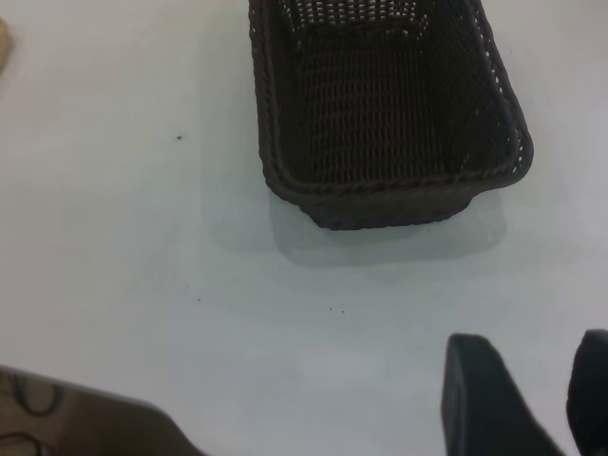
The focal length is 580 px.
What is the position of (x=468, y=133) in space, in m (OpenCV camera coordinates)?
(0.139, -0.081, 0.475)

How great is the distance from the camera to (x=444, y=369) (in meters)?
0.435

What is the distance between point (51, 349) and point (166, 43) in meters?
0.339

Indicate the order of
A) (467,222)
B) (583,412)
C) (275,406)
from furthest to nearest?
(467,222) → (275,406) → (583,412)

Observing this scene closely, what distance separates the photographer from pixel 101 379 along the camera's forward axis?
433 mm

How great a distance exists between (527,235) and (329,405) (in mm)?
223

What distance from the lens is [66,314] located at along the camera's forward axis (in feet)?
1.507

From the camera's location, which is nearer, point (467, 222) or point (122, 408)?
point (122, 408)

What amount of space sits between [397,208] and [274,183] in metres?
0.102

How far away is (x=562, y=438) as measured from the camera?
41.0cm

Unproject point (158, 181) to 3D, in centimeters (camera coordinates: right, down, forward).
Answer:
(-12.7, -4.6, 52.4)

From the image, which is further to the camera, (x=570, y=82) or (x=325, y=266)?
(x=570, y=82)

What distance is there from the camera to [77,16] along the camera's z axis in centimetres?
63.6

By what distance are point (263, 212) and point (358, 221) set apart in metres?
0.088

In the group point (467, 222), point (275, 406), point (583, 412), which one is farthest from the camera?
point (467, 222)

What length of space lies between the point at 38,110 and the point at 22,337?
23.6cm

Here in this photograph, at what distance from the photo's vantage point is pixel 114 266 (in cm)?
48.1

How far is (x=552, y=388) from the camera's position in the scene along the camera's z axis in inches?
16.83

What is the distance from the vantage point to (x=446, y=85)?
20.60 inches

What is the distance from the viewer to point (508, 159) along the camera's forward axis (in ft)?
1.313

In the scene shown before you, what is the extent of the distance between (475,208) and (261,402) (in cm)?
24.7

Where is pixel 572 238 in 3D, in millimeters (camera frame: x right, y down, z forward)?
(230, 5, 491)

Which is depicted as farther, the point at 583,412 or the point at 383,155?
the point at 383,155
